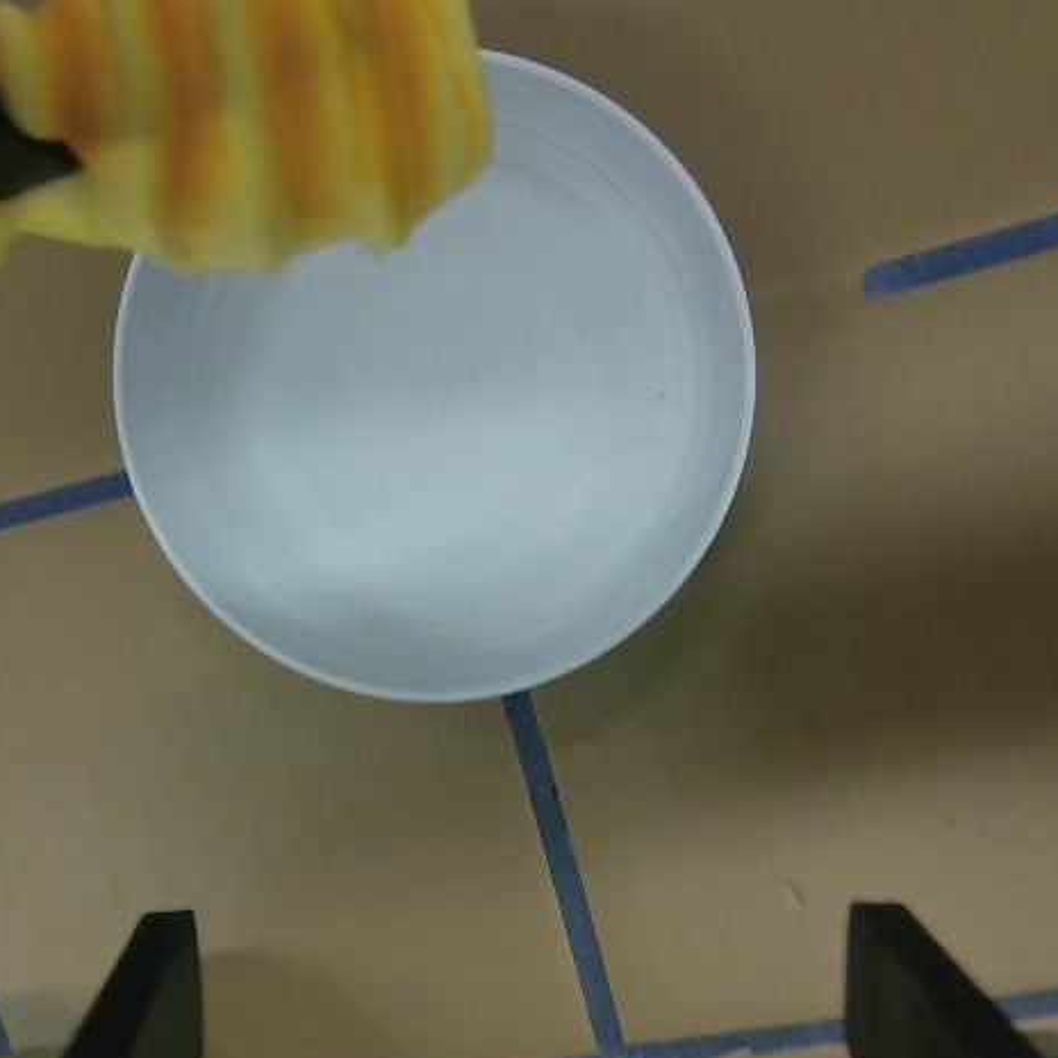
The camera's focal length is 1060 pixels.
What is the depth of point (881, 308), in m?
0.317
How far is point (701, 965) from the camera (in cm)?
35.8
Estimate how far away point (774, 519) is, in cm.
33.2
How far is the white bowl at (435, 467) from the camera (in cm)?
32.5
